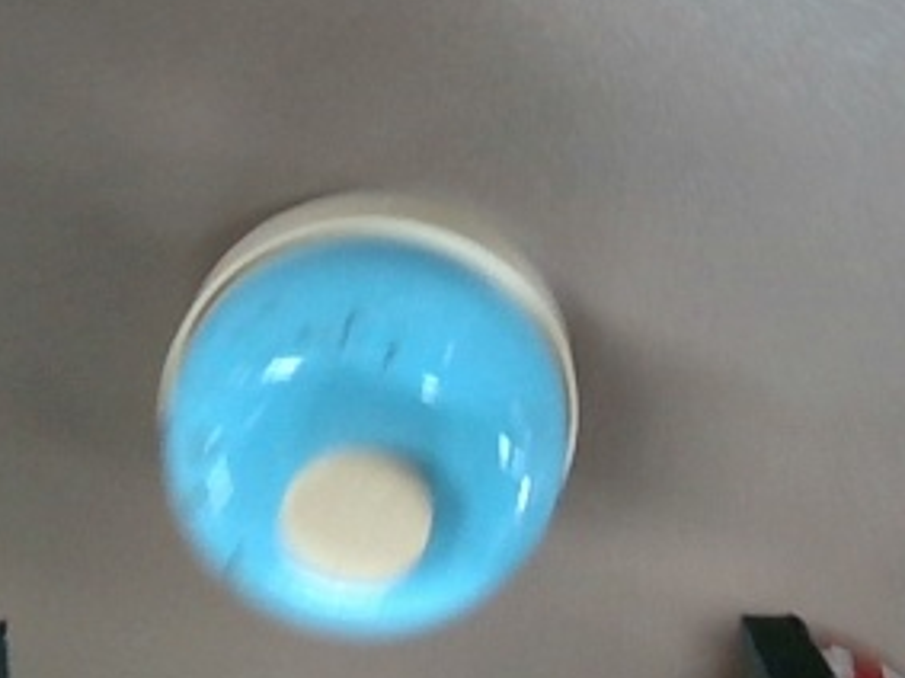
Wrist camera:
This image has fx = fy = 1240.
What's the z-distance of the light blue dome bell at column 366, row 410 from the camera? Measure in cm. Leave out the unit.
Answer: 16.0
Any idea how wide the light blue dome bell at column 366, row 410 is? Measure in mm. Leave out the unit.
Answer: 56
